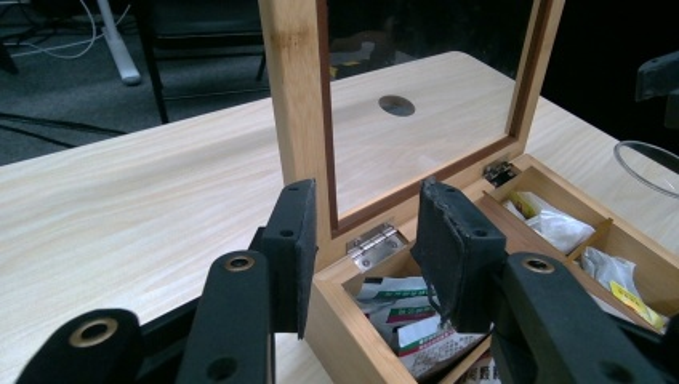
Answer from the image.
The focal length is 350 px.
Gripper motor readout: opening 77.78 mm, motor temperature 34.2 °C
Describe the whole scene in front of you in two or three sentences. A wooden box with a clear-panelled lid stands open on a pale wood-grain table, and its compartments hold small packets. Your two black gripper fingers reach in from the bottom of the view. Behind the table there is a dark floor with some cables and what looks like a chair.
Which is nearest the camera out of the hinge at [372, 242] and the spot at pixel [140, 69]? The hinge at [372, 242].
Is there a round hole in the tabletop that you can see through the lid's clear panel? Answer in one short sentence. Yes, a round hole in the tabletop is visible through the panel.
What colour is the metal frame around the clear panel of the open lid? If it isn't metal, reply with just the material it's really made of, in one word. Wood
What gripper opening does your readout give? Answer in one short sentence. The readout gives a gripper opening of 77.78 mm.
